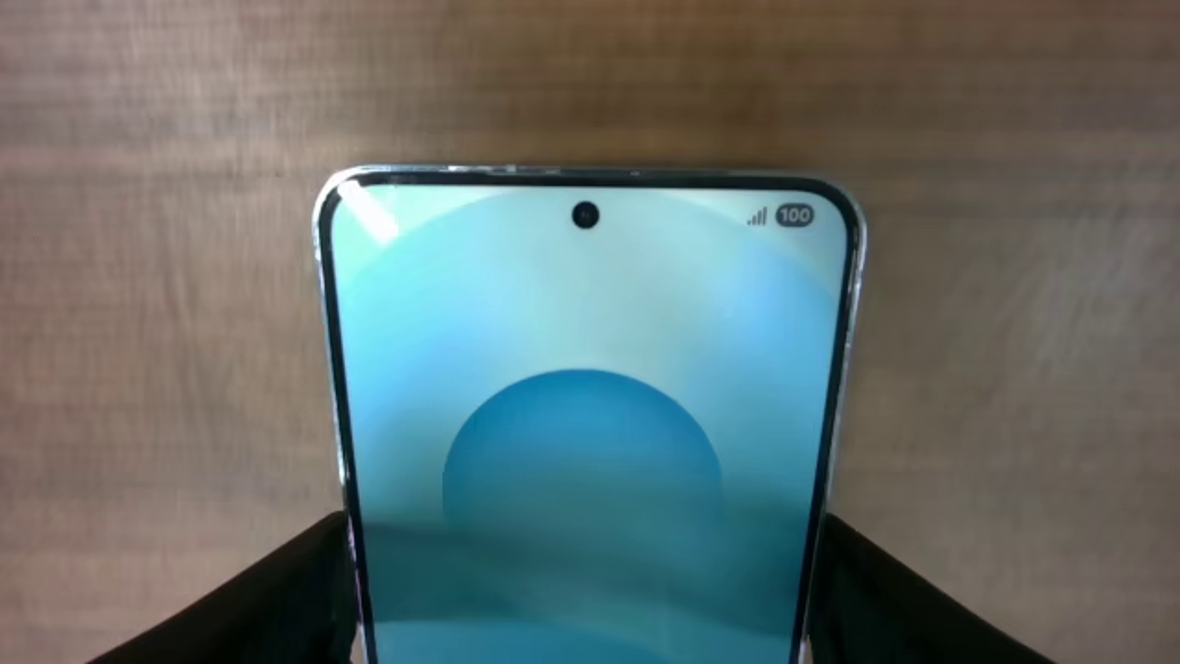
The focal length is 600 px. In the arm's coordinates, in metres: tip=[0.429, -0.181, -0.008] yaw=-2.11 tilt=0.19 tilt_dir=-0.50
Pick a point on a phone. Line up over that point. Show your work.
Phone: at (587, 316)
Spot straight below the gripper: (585, 545)
Gap right in the image ~ 0.000 m
Gap up in the image ~ 0.039 m
Image right, in the arm's axes = (cos(yaw), sin(yaw)) = (cos(-2.11), sin(-2.11)) = (-0.513, -0.858)
Image up, in the arm's axes = (-sin(yaw), cos(yaw)) = (0.858, -0.513)
Move = gap right * image right + gap up * image up = 0.000 * (-0.513, -0.858) + 0.039 * (0.858, -0.513) = (0.033, -0.020) m
Goal = tip + move = (0.429, -0.181) + (0.033, -0.020) = (0.462, -0.201) m
Length of the move = sqrt(0.033**2 + (-0.020)**2) = 0.039 m
Lined up before moving (within 0.02 m)? 0.039 >= 0.02, so no
